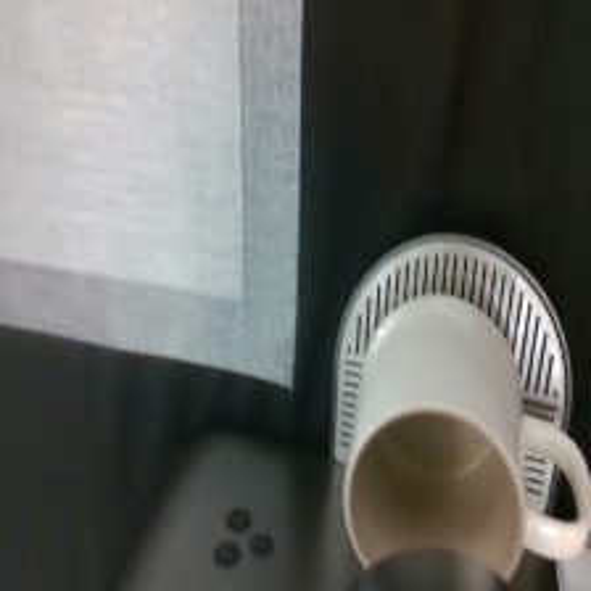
> Distance from camera to pixel [555, 67]: does it exceed 920 mm? Answer yes or no.
no
> From this vantage point, how far off is pixel [296, 228]?
441 mm
> Let me know the depth of pixel [370, 117].
406 mm
> What distance separates pixel [497, 106] from the camera?
386 mm
